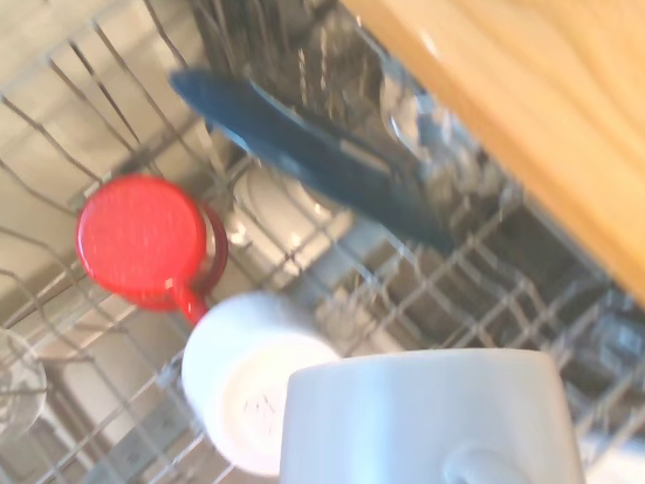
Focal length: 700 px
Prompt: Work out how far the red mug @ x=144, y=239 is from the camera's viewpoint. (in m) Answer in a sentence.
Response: The distance from the camera to the red mug @ x=144, y=239 is 0.455 meters.

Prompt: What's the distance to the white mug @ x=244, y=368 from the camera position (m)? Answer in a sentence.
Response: From where the picture was taken, the white mug @ x=244, y=368 is about 0.405 meters away.

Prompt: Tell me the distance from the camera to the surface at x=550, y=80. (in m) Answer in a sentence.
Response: The camera is separated from the surface at x=550, y=80 by 0.257 meters.

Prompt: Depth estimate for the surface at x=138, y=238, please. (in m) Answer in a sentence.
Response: Measured from the camera, the surface at x=138, y=238 is 0.455 meters away.

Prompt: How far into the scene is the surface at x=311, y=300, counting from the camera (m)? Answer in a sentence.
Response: The distance between the lens and the surface at x=311, y=300 is 0.564 meters.

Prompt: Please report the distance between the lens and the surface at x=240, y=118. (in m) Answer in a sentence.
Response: The estimated depth of the surface at x=240, y=118 from the camera is 0.374 meters.

